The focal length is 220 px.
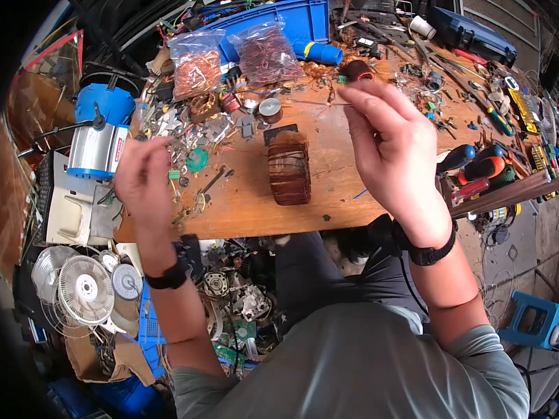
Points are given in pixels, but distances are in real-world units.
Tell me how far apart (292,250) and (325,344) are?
0.39 meters

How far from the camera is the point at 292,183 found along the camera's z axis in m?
0.35

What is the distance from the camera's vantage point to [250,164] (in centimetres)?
49.6

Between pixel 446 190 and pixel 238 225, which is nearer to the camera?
pixel 446 190

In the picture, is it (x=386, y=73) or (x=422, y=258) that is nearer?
(x=422, y=258)

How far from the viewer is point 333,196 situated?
441 millimetres

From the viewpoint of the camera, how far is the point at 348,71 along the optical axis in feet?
1.45

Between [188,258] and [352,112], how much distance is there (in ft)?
1.00

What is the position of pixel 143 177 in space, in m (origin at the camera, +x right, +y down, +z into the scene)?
(-0.154, -0.035, 0.204)

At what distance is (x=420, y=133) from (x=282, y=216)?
35.5 cm

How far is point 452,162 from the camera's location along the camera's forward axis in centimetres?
25.6

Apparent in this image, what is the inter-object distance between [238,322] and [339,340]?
534 millimetres

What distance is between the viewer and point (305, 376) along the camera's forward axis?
0.692ft

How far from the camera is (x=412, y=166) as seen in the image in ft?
0.44

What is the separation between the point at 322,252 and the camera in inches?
25.69

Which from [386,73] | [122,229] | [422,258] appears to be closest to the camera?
[422,258]

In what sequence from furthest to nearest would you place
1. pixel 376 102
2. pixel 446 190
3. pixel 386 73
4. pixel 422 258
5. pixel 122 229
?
pixel 122 229 > pixel 386 73 > pixel 446 190 > pixel 422 258 > pixel 376 102

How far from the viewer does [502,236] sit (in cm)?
88.2

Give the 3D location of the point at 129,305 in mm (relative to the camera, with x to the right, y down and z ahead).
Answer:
(-748, 451, 778)

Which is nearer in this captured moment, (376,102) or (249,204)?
(376,102)

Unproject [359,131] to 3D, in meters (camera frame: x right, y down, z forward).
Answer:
(0.067, -0.068, 0.168)

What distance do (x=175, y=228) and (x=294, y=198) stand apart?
0.34m

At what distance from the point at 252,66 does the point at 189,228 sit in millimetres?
446
